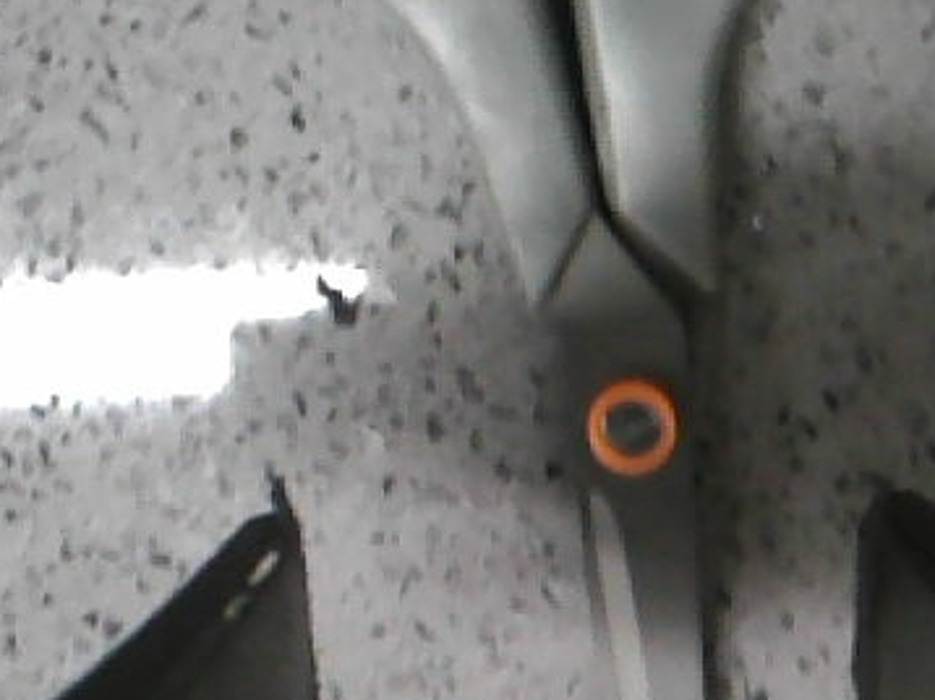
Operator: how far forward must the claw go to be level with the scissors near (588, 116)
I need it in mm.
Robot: about 45 millimeters
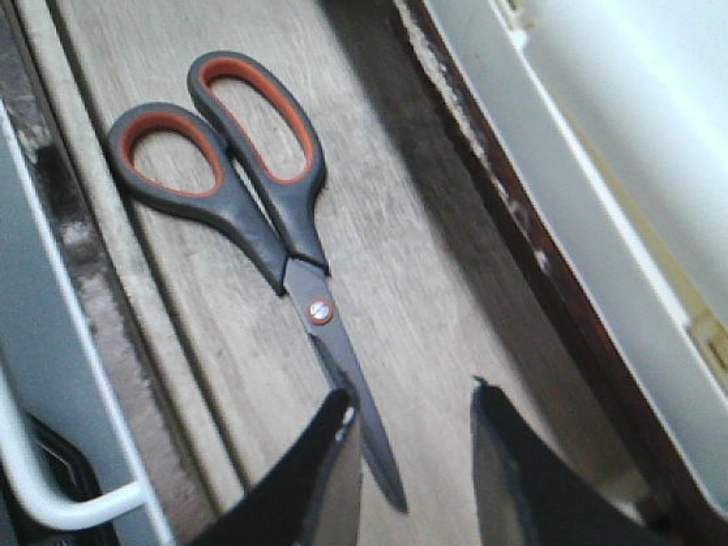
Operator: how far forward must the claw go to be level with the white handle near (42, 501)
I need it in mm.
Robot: about 48 millimeters
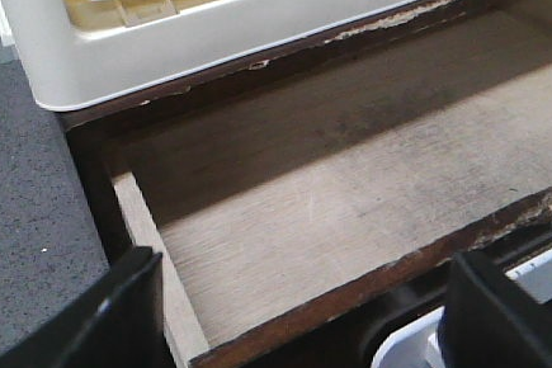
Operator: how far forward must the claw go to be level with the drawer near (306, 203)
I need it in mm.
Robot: about 184 millimeters
